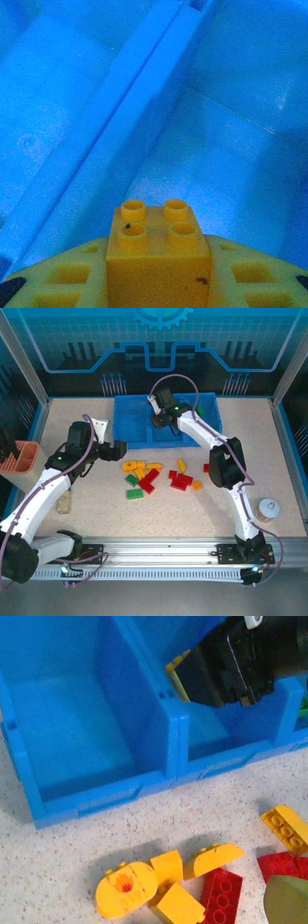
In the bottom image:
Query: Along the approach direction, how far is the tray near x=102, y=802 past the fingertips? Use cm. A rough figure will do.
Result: 18cm
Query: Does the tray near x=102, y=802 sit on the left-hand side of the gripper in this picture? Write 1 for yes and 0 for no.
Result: 1
